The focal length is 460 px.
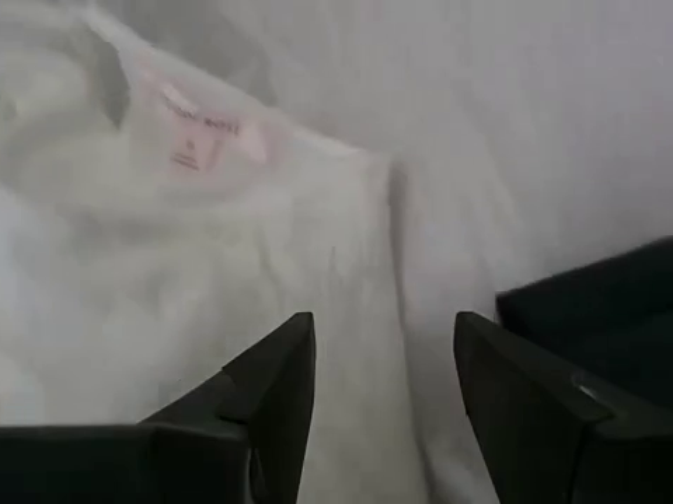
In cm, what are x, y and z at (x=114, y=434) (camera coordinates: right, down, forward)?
(-1.7, 1.4, 3.5)

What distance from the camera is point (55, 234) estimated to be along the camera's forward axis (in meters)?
0.171

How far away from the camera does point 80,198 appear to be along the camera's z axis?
174 mm

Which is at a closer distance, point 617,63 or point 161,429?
point 161,429

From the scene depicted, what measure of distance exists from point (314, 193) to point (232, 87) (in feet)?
0.170

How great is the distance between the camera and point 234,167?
0.529 ft

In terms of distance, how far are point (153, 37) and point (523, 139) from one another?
0.146 meters

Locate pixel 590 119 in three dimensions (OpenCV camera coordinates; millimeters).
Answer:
(74, -38, 130)

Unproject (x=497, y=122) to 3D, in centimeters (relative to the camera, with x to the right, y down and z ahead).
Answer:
(4.9, -4.0, 13.9)

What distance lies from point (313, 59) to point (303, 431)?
0.125 metres

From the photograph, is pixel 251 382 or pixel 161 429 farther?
pixel 251 382

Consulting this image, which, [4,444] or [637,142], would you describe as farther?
[637,142]

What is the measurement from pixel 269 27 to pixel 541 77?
3.80 inches

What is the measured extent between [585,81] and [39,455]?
0.497ft

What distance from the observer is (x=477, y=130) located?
140 mm

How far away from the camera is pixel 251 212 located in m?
0.158

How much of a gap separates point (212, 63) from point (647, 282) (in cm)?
16.1

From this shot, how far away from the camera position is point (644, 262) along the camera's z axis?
0.119m

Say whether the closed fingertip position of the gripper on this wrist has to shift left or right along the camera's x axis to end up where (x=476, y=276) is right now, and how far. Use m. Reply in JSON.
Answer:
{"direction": "right", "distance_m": 0.030}

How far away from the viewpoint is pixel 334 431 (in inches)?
5.43

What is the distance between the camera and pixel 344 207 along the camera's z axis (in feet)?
0.483

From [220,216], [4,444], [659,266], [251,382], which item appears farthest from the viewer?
[220,216]

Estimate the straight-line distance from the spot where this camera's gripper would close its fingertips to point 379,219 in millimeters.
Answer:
46

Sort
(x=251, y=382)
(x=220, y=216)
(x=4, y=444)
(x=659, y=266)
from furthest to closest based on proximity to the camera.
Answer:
(x=220, y=216) → (x=659, y=266) → (x=251, y=382) → (x=4, y=444)

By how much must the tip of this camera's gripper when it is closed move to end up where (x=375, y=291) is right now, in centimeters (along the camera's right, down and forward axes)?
(0.1, -0.8, 3.3)

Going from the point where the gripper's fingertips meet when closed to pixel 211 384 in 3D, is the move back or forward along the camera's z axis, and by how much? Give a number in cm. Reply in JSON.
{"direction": "back", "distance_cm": 3.9}

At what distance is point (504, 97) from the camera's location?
0.455 ft
